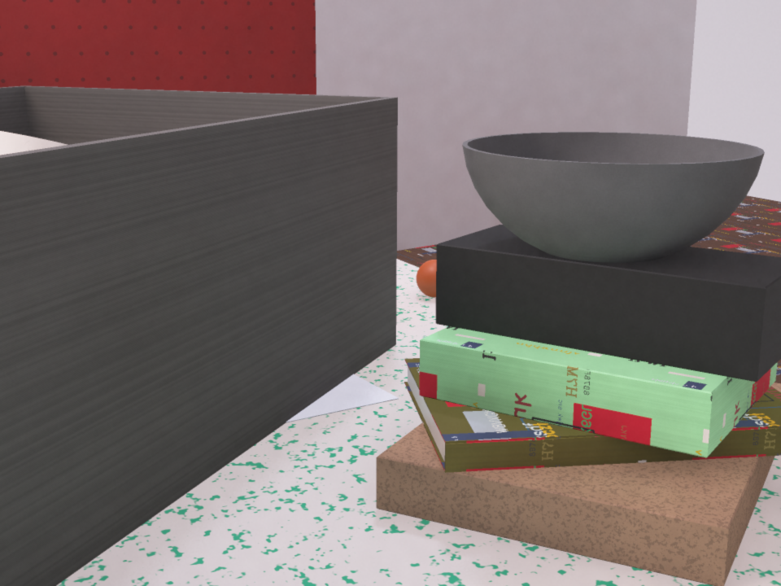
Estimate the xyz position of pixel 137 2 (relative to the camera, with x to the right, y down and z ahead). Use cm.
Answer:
(-32.5, -37.1, 135.7)

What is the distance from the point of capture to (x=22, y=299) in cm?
49.8

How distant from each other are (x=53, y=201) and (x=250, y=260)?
19.9 centimetres

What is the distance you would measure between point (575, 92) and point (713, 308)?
4671 millimetres

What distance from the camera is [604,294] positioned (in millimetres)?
621

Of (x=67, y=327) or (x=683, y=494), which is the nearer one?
(x=67, y=327)

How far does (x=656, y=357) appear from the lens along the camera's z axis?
611 mm

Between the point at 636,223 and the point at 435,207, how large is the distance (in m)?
4.107

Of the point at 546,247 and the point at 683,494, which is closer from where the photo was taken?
the point at 683,494

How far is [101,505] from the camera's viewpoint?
0.571 meters

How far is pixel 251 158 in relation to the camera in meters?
0.684

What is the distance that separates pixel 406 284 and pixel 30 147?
0.589 metres

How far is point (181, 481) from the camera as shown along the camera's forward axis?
0.643m

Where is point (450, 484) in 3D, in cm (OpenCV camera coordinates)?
(3.4, 10.9, 60.3)

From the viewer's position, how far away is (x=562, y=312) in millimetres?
639

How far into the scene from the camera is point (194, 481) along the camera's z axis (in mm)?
657

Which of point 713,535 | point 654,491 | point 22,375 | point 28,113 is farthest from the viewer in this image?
point 28,113

